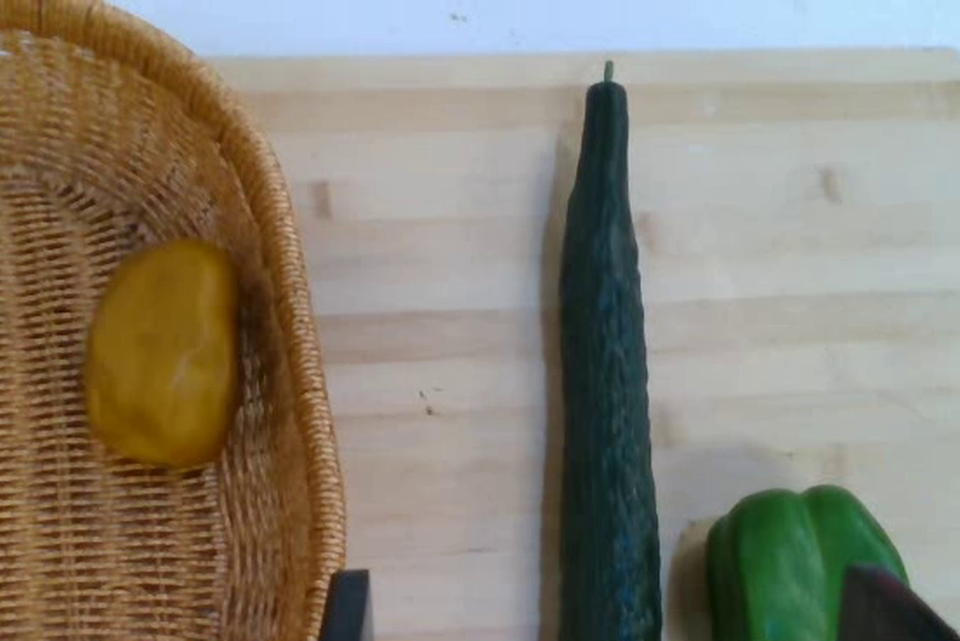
Distance of the pepper from the lens? Measure in inches.
15.4 inches.
Distance of the cucumber from the lens? Measure in inches.
16.9 inches.
Distance of the potato from the lens? Measure in inches.
15.4 inches.
Teleop here, how wide is the potato so I can set the jaws? Measure in inches.
2.2 inches.
Looking at this picture, how long is the potato? Measure in inches.
3.4 inches.
